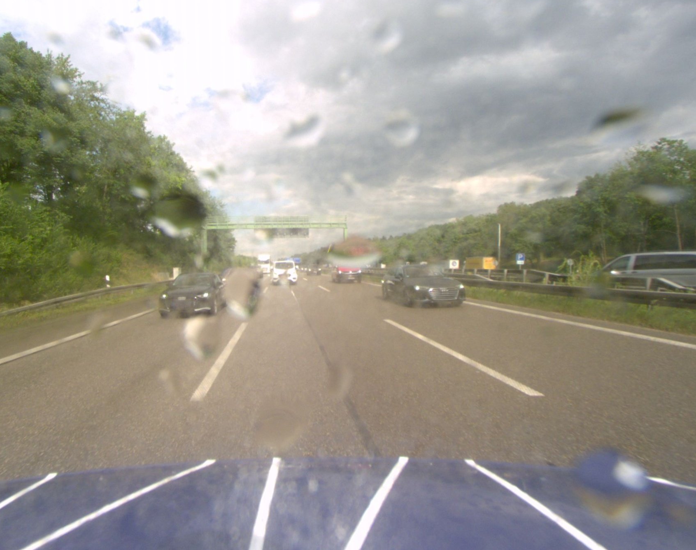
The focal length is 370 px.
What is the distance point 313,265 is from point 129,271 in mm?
33707

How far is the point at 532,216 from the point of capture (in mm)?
83123

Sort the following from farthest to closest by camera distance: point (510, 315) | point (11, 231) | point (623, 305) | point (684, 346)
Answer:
point (11, 231), point (510, 315), point (623, 305), point (684, 346)

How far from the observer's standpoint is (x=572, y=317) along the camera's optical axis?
11.1 m

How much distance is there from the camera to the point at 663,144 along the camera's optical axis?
2004 inches

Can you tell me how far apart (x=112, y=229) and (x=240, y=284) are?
51.2 feet

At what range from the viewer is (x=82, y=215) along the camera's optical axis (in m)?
24.2

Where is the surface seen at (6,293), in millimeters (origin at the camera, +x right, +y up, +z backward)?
(-13614, -755, -12546)

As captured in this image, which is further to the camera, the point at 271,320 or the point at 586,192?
the point at 586,192

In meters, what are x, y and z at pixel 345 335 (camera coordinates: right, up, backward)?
(-0.19, -1.41, -8.89)

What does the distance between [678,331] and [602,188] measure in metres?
72.8

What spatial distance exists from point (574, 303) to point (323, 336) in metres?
7.83

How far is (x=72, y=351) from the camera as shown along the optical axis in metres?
6.84

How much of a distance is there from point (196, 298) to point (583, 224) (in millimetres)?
76978

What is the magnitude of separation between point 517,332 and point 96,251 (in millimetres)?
21530

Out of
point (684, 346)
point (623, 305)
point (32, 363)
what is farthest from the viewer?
point (623, 305)

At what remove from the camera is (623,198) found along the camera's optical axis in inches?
2385

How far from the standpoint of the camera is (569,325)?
1075cm

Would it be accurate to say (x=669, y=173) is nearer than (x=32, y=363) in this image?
No

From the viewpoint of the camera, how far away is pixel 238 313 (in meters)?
12.7

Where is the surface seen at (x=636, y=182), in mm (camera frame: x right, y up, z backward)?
(32642, 10883, -51501)

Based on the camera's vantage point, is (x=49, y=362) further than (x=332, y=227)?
No

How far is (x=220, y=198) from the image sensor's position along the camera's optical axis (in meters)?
69.7
